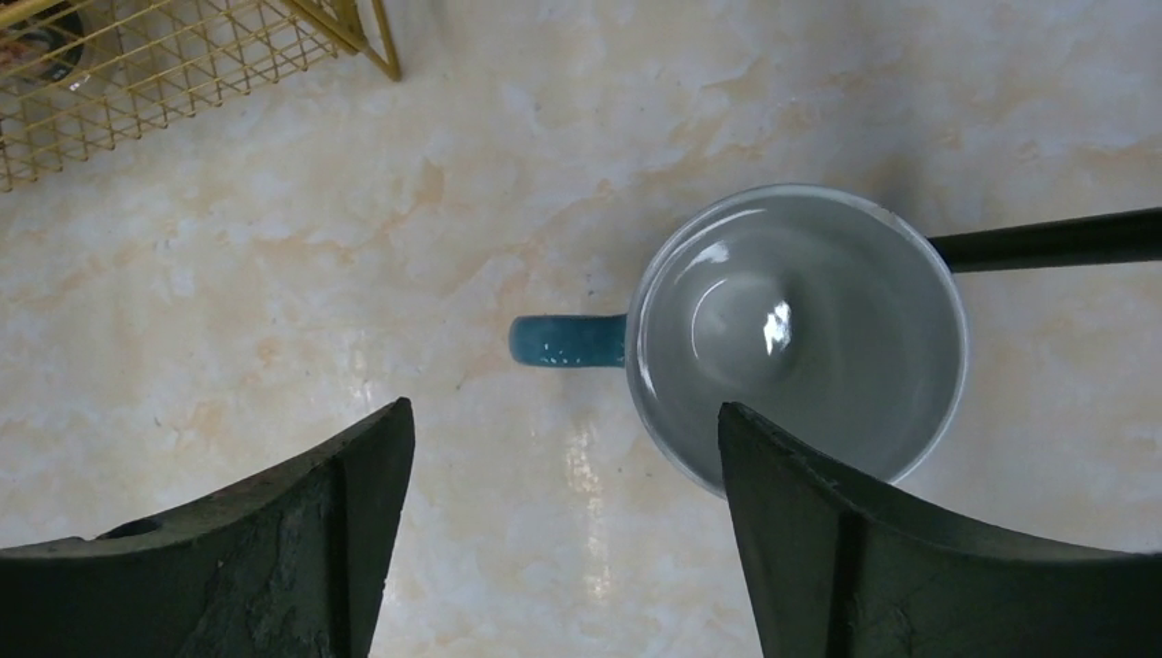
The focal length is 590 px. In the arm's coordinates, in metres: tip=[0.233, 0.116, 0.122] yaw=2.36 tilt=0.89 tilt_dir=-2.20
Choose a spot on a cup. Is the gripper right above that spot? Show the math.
Cup: pixel (792, 318)
Spot straight below the gripper: (615, 382)
Gap right in the picture ≈ 0.072 m
Gap up in the picture ≈ 0.027 m
Picture right, in the arm's axes = (cos(yaw), sin(yaw)) = (cos(2.36), sin(2.36)) = (-0.710, 0.704)
Picture up, in the arm's axes = (-sin(yaw), cos(yaw)) = (-0.704, -0.710)
Move = gap right · picture right + gap up · picture up = 0.072 · (-0.710, 0.704) + 0.027 · (-0.704, -0.710) = (-0.070, 0.032) m
Goal = tip + move = (0.233, 0.116) + (-0.070, 0.032) = (0.163, 0.148) m
Distance to move = √((-0.070)² + 0.032²) = 0.077 m
Lined up (within 0.02 m)? 0.077 ≥ 0.02, so no
